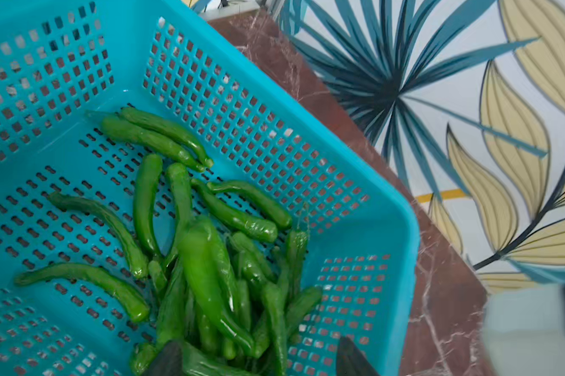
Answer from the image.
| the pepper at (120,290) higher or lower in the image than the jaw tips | higher |
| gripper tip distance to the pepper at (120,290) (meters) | 0.173 |
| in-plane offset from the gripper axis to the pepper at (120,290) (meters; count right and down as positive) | [-0.108, 0.082] |
